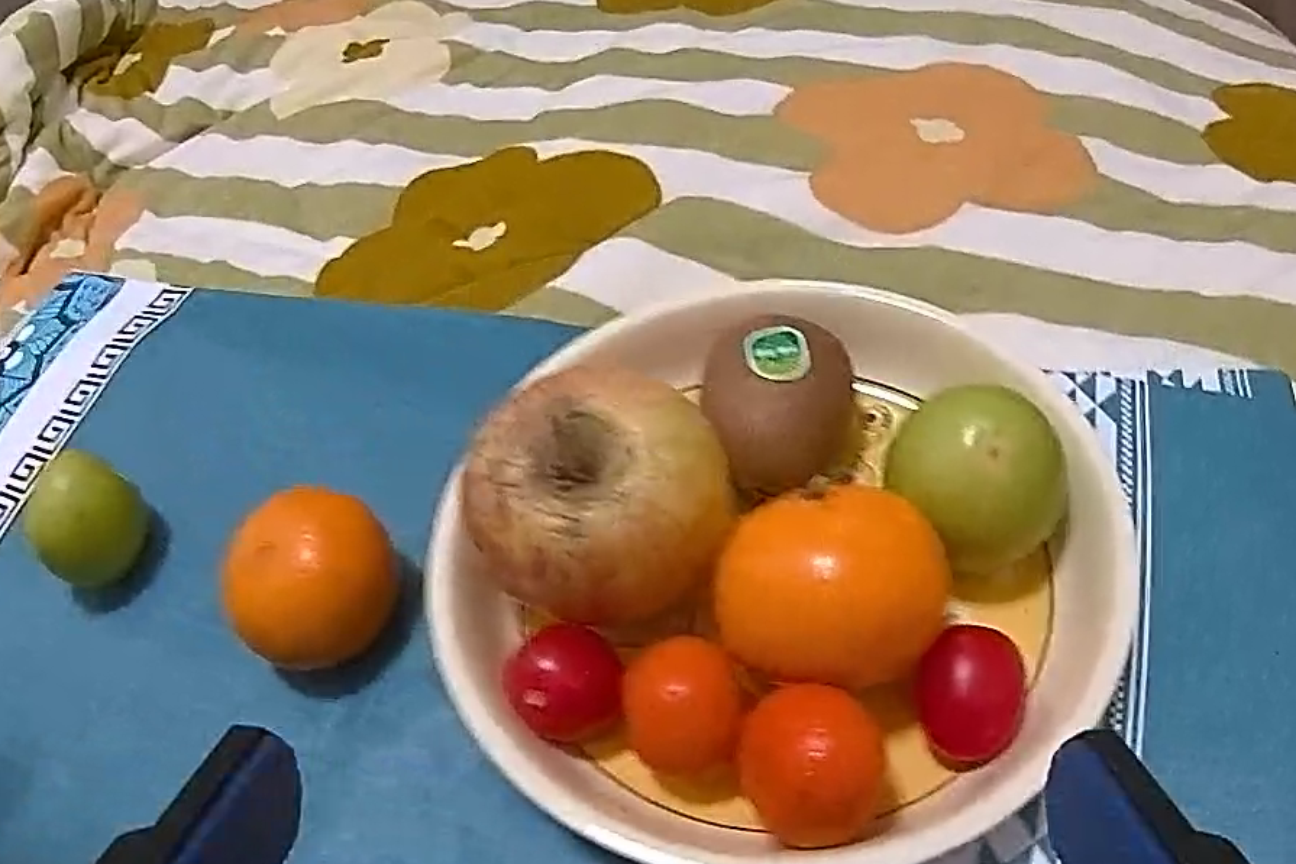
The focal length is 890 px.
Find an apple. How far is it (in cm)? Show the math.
Position in the image: (597, 502)
Edges: (463, 469), (734, 525)
Size in the image = sqrt((734 - 463)^2 + (525 - 469)^2) = 277 px
True size: about 7.2 cm
Depth = focal length * true size / size in the image = 890 * 7.2 / 277 = 23.1 cm
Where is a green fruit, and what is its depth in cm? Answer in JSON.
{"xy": [87, 517], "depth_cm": 27.7}
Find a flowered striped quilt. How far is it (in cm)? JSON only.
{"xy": [739, 109], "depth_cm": 77.4}
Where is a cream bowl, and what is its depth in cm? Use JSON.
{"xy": [1093, 601], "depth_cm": 22.3}
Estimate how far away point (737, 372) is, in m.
0.269
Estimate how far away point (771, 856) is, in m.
0.192
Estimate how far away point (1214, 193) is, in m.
0.633
